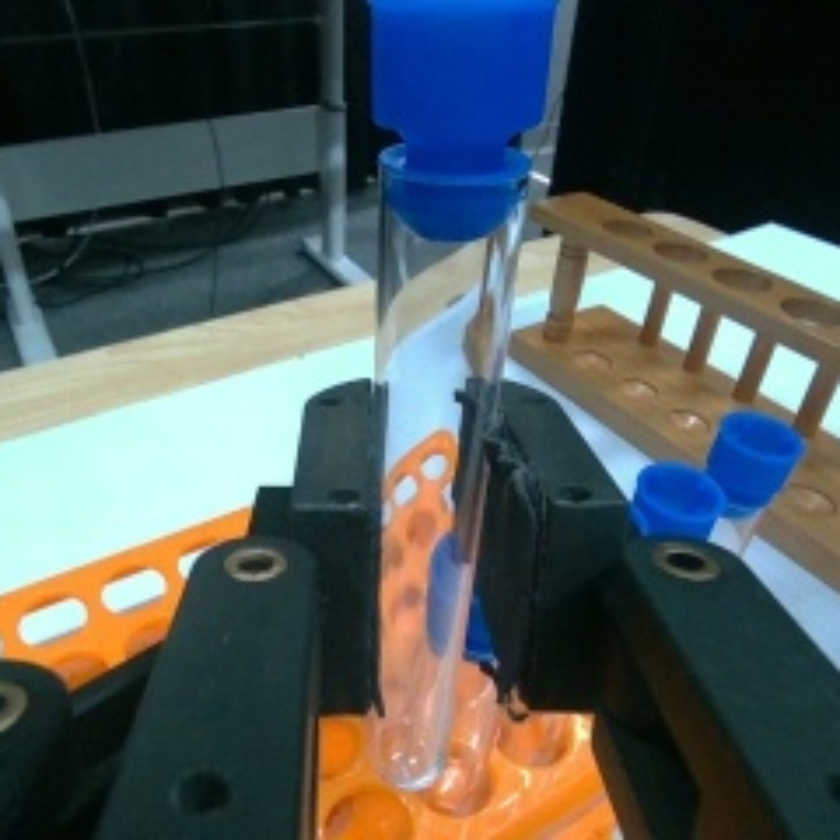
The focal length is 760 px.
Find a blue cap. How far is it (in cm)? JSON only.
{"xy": [757, 446], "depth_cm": 15.3}
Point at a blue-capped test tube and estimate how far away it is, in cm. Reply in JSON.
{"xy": [460, 47], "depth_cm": 5.4}
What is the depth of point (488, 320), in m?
0.067
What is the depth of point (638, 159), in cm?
135.9
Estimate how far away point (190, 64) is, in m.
1.911
